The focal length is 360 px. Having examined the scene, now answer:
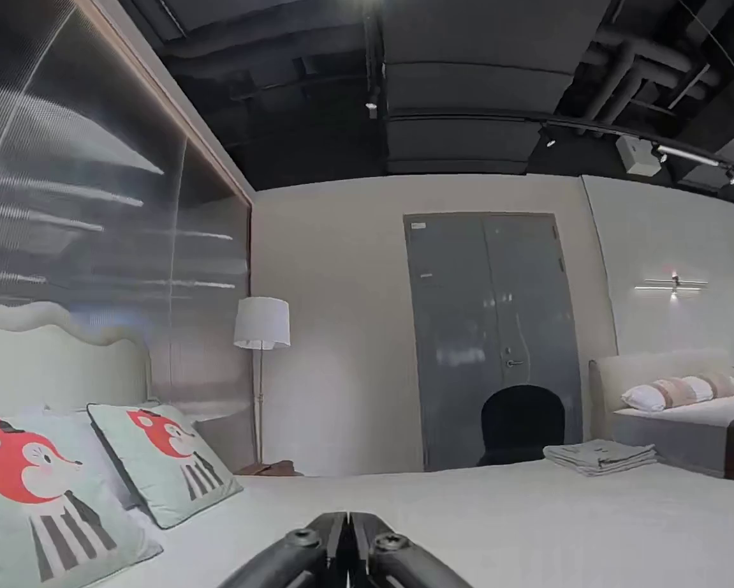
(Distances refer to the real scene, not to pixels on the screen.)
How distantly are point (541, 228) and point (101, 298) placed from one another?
3350 mm

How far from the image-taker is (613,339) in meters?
2.83

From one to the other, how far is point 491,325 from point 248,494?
95.94 inches

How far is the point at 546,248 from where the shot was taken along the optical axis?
10.108 feet

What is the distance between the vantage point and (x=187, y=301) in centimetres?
203.4

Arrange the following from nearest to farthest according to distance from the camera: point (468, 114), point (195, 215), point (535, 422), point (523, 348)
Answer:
point (535, 422) < point (195, 215) < point (468, 114) < point (523, 348)

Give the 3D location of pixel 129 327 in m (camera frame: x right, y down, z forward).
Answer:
(-1.071, 0.111, 1.414)

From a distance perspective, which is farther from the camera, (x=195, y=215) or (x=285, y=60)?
(x=285, y=60)

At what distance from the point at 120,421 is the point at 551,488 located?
122.7 cm

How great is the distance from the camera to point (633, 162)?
3.16 m

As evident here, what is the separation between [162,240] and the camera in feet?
5.93

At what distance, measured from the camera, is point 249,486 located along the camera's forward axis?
1.09 metres

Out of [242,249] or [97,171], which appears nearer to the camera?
[97,171]

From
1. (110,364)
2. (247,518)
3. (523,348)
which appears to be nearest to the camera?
(247,518)

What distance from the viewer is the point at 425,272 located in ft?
10.08

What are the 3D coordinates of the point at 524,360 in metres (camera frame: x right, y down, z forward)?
(1.333, 0.519, 2.843)

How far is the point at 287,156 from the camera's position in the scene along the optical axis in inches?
139.09

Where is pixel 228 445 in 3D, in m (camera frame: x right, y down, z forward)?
(-0.961, 1.014, 2.219)

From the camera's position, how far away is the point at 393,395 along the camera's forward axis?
2.81 m

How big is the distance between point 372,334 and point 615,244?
2.56 m

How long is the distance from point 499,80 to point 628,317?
7.736 ft

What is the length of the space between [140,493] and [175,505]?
0.321ft

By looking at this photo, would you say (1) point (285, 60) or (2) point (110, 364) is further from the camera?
(1) point (285, 60)
